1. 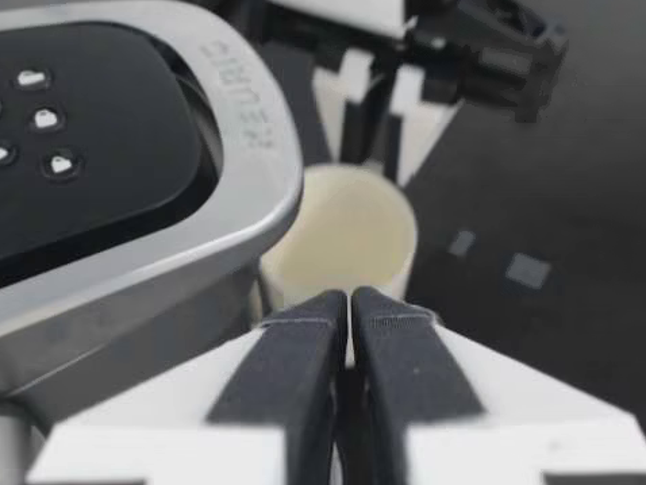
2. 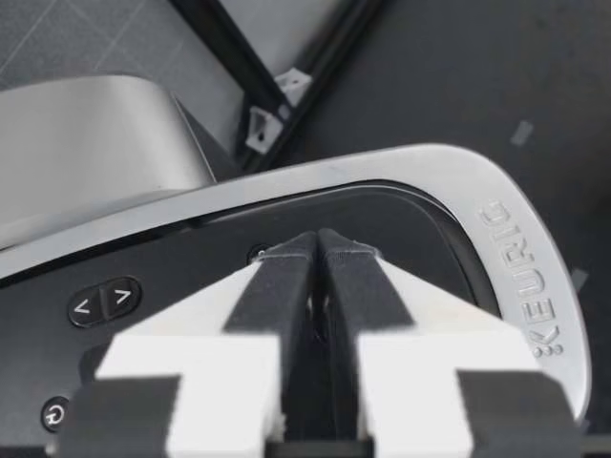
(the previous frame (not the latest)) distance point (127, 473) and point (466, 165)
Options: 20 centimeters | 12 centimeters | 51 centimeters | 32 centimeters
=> 51 centimeters
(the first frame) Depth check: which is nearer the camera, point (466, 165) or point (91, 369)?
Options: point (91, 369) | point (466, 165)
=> point (91, 369)
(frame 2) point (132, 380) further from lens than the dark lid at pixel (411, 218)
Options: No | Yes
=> No
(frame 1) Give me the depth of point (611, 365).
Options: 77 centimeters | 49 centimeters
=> 49 centimeters
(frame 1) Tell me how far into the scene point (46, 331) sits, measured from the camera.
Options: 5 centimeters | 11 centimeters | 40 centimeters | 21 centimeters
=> 21 centimeters
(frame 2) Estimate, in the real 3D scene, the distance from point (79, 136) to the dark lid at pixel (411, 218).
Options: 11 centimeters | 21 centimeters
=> 11 centimeters
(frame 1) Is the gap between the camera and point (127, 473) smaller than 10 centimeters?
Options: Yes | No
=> Yes
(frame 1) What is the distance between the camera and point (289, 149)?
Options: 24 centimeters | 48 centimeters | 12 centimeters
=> 24 centimeters
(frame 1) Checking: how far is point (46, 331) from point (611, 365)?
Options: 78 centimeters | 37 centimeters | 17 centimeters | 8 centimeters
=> 37 centimeters
